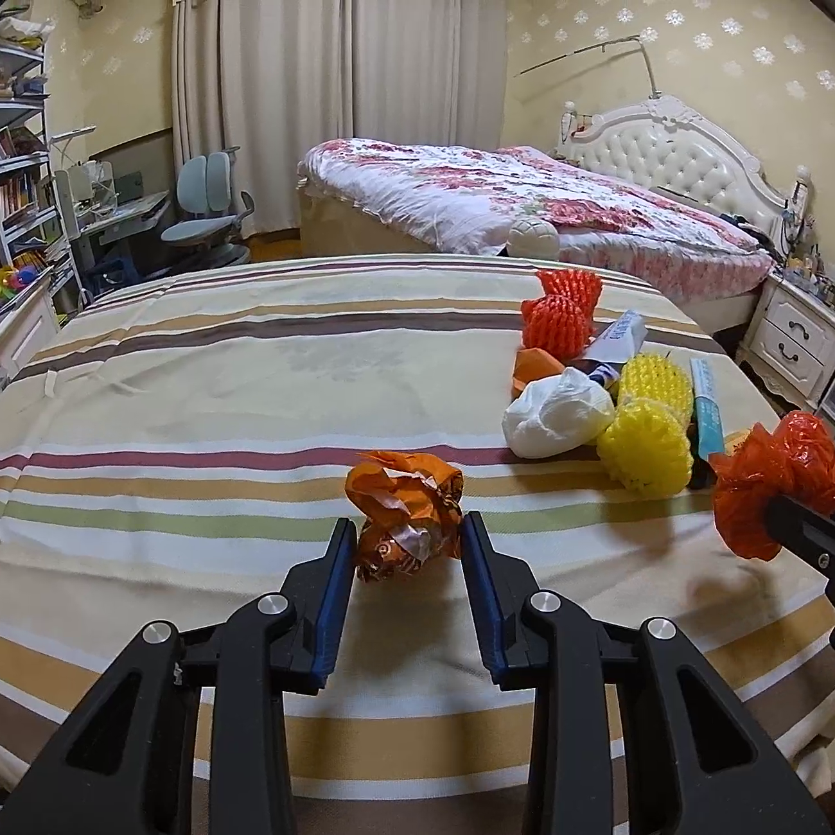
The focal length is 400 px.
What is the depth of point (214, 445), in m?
0.20
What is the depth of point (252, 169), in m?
2.06
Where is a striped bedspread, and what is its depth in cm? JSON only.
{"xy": [171, 453], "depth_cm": 19.3}
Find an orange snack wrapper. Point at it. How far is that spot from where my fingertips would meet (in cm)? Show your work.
Where the fingertips would meet: pixel (406, 534), depth ≈ 13.1 cm
Orange snack wrapper: pixel (407, 497), depth ≈ 11.6 cm
Forward = object depth - fingertip depth = 11.6 - 13.1 = -1.5 cm
Right of the fingertips ≈ 0.0 cm
Down from the fingertips ≈ -1.5 cm
Straight-line distance = sqrt(forward^2 + right^2 + down^2) = sqrt((-1.5)^2 + 0.0^2 + (-1.5)^2) = 2.1 cm
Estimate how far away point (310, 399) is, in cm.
22.7
